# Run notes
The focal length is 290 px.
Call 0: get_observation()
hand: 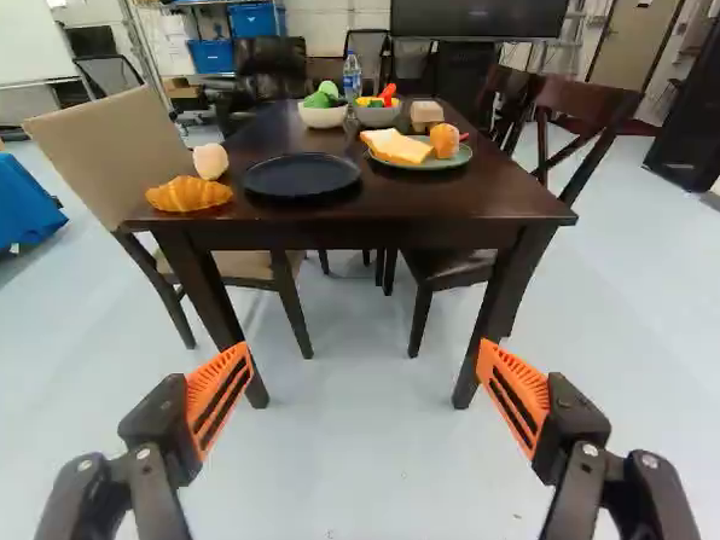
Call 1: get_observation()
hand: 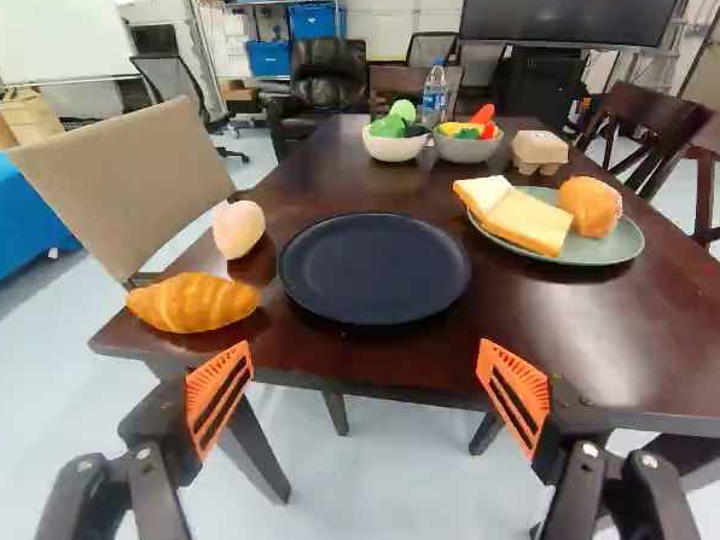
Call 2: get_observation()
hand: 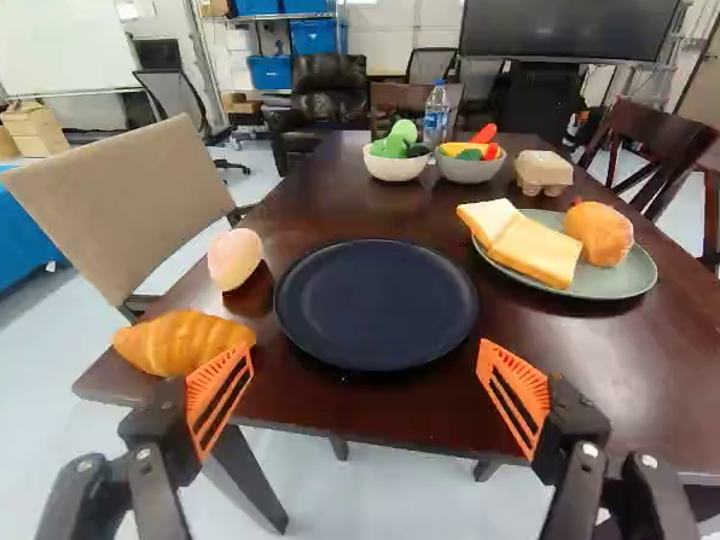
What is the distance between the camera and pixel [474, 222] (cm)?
47.5 centimetres
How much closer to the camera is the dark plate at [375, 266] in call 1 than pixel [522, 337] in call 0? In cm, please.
79.5 centimetres
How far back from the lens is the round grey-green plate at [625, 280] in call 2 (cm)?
38.7 centimetres
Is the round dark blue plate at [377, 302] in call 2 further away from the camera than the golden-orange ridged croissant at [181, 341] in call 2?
Yes
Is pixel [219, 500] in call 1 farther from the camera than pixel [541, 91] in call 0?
No
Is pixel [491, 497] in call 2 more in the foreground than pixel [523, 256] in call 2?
No
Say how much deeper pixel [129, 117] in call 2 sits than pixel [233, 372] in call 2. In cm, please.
396.3 centimetres
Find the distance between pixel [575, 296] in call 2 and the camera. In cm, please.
35.5 centimetres
